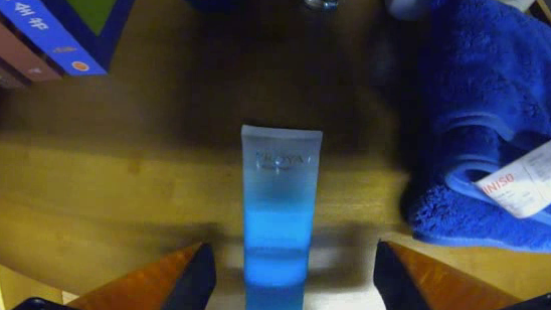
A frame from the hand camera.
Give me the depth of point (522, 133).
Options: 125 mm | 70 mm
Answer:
125 mm
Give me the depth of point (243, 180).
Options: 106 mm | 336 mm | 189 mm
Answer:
189 mm
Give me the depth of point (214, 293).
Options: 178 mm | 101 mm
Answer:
178 mm
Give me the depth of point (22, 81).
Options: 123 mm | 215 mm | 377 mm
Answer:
215 mm
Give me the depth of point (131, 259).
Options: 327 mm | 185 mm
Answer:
185 mm
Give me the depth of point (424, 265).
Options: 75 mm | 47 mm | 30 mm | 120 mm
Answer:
120 mm
